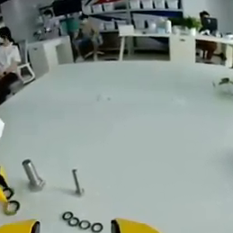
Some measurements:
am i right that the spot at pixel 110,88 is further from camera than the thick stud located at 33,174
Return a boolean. true
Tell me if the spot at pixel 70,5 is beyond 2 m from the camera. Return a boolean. true
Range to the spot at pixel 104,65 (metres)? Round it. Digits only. 1.11
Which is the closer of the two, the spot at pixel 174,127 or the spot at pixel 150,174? spot at pixel 150,174
